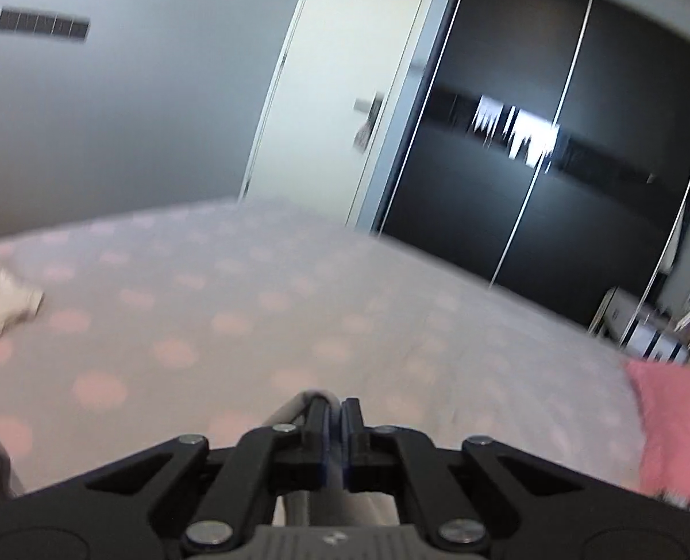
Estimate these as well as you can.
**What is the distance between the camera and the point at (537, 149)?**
Roughly 2253 mm from the viewpoint.

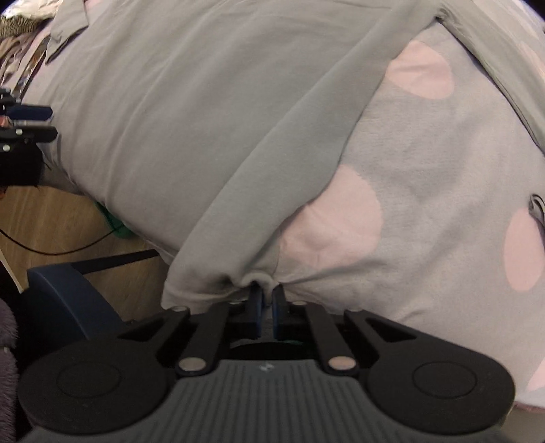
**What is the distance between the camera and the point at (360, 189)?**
Roughly 145 mm from the viewpoint.

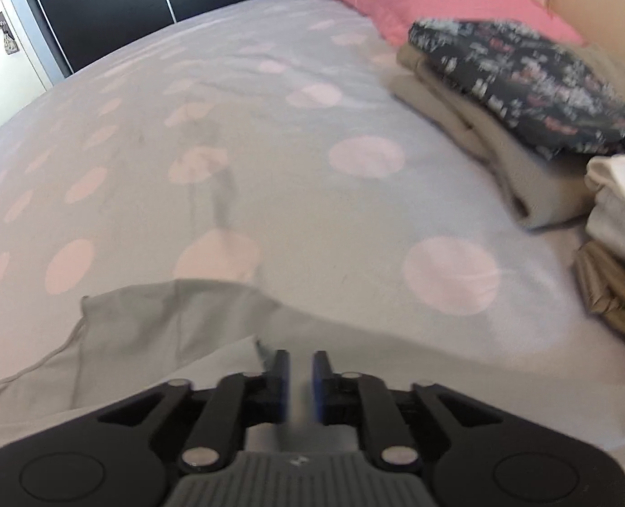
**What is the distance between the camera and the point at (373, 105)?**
Roughly 393 mm from the viewpoint.

